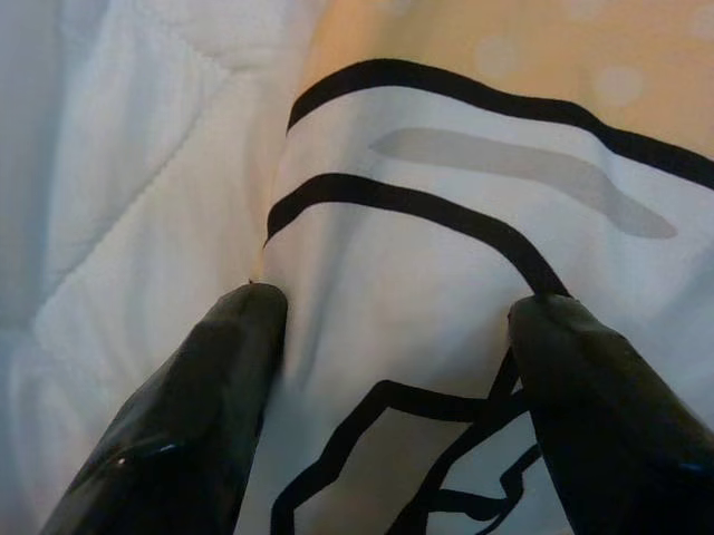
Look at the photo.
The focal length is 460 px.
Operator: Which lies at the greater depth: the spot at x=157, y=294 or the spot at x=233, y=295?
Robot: The spot at x=157, y=294.
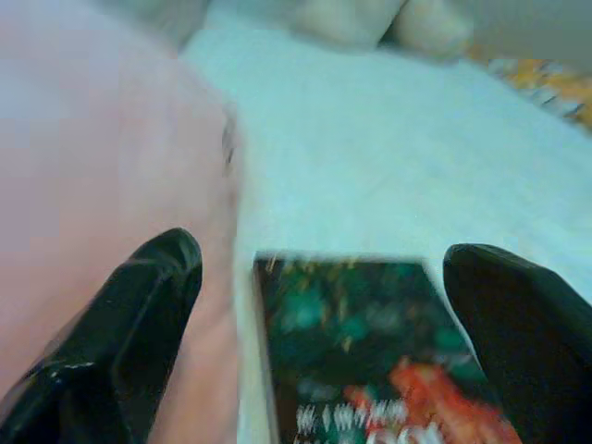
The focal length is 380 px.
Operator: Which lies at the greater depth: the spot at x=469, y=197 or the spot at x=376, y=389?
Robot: The spot at x=469, y=197.
